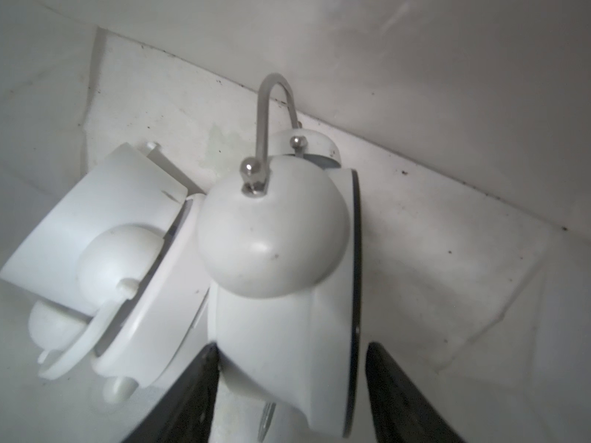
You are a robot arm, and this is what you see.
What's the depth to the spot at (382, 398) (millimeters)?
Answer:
69
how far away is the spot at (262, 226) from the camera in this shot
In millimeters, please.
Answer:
75
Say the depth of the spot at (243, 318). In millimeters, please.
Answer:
86
